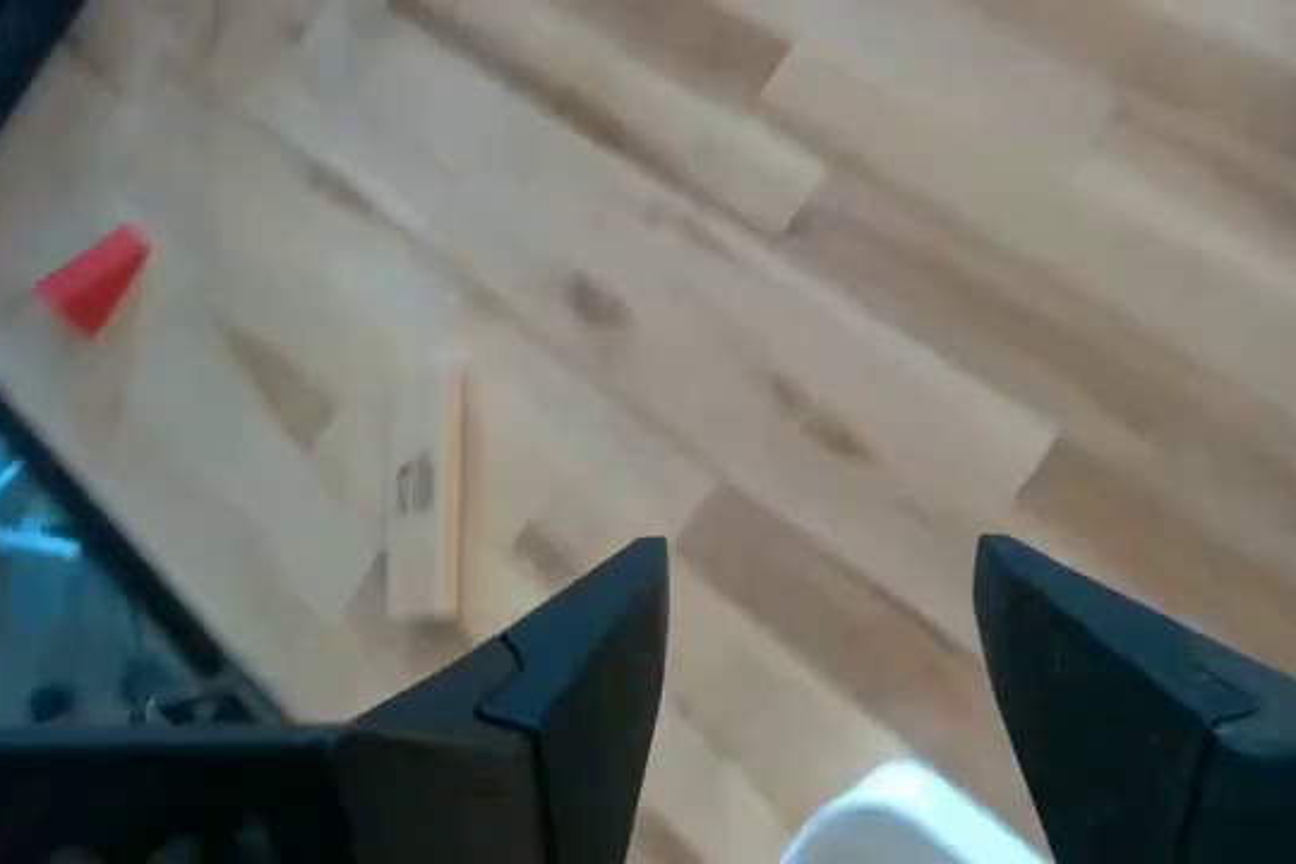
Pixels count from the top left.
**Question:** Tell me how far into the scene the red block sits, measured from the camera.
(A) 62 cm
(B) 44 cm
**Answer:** B

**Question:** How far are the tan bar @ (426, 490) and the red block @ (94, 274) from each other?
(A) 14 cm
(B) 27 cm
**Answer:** B

